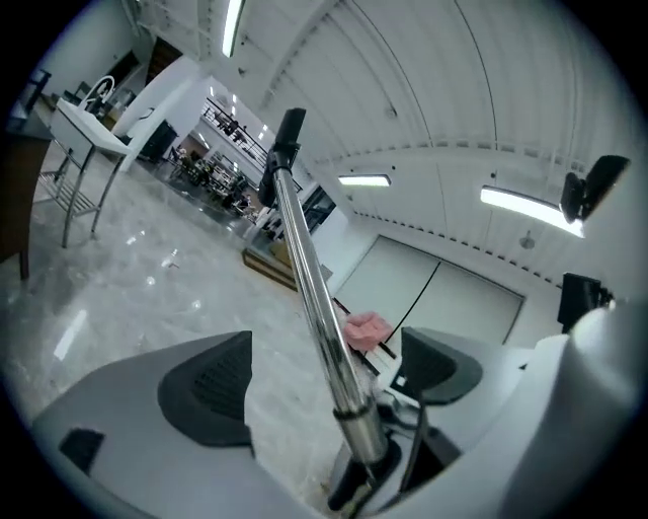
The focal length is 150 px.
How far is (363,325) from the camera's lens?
2632 mm

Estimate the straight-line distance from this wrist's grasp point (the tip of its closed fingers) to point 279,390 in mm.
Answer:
1410

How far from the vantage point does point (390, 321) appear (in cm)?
274.9

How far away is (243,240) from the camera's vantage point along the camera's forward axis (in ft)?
11.611

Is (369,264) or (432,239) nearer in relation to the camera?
(432,239)

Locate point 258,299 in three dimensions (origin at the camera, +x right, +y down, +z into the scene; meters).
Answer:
(-1.041, 0.625, 2.180)

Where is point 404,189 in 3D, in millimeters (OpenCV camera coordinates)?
(1323, -1191, 2334)

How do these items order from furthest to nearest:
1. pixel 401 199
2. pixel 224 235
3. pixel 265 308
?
pixel 224 235, pixel 401 199, pixel 265 308

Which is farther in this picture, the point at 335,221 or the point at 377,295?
the point at 335,221

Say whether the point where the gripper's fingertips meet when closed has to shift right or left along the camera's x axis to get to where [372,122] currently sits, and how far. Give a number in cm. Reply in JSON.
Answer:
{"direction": "right", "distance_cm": 58.6}

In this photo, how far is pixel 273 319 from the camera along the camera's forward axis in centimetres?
198.7

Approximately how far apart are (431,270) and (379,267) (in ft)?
3.832

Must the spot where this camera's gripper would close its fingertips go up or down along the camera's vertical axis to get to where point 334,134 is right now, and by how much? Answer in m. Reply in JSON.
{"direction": "up", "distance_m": 2.161}

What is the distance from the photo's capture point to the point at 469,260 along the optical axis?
2236 millimetres

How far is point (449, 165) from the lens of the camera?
141.2 centimetres

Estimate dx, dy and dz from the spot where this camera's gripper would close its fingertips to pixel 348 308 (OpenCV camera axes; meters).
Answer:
(0.493, 1.109, 3.325)

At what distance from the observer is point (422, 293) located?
263.5 centimetres

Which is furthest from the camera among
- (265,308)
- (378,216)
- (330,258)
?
(330,258)

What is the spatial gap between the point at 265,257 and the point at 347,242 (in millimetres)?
2311

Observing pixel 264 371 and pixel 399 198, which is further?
pixel 399 198

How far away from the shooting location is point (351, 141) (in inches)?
83.49

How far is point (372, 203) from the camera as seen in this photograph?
344.1cm

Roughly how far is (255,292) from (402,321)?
2.669 meters

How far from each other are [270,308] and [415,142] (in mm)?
3045

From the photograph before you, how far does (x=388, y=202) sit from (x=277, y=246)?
3.364 metres

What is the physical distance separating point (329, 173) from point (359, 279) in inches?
104.62

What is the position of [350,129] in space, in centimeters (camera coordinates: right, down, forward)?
(35.7, -195.4, 189.7)
